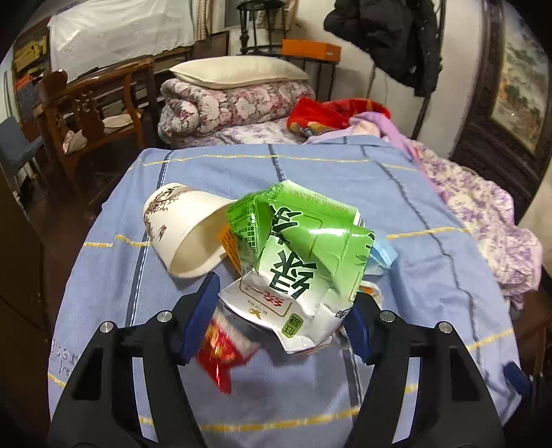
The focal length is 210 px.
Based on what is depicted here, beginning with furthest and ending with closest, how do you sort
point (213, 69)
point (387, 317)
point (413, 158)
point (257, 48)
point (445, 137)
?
1. point (257, 48)
2. point (445, 137)
3. point (213, 69)
4. point (413, 158)
5. point (387, 317)

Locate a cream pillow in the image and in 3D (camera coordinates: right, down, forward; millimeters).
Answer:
(238, 71), at (-171, -666, 767)

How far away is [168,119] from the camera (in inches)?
33.42

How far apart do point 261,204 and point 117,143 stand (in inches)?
81.29

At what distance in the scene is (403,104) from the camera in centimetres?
99.8

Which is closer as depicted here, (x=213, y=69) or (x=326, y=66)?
(x=213, y=69)

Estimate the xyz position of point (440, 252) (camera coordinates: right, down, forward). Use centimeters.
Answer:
(18.0, 3.5, 18.1)

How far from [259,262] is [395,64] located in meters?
0.95

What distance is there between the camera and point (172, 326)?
0.218ft

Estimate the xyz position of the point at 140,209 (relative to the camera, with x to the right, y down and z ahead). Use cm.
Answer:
(-15.6, -1.3, 20.6)

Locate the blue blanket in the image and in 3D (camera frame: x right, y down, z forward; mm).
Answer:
(311, 172), at (44, -62, 270)

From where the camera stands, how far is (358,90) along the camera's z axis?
1.19 m

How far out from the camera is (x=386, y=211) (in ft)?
0.74

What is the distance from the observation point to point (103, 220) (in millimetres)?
192

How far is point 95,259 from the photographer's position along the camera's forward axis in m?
0.15

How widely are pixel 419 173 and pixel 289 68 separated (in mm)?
1029

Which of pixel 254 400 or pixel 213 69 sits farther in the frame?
pixel 213 69

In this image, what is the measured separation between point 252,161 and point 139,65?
30.02 inches

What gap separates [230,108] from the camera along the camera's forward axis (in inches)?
30.01
